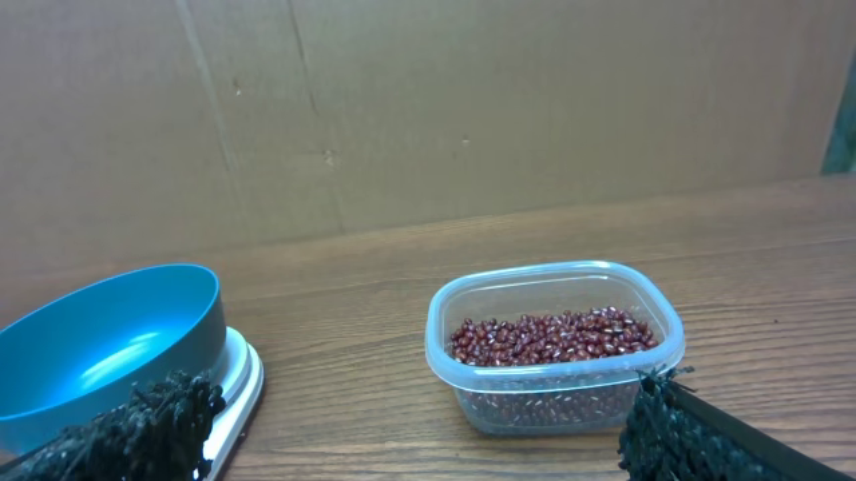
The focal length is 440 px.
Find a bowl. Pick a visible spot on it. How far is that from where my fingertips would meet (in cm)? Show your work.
Where the fingertips would meet: at (423, 397), depth ≈ 9.5 cm
Bowl: at (559, 398), depth ≈ 25.9 cm
Ahead = object depth - fingertip depth = 25.9 - 9.5 = 16.4 cm
Right of the fingertips ≈ 8.1 cm
Down from the fingertips ≈ 6.2 cm
Distance = √(ahead² + right² + down²) = √(16.4² + 8.1² + 6.2²) = 19.3 cm
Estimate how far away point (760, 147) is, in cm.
57.8
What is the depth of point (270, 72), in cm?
56.3
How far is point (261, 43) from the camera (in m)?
0.549
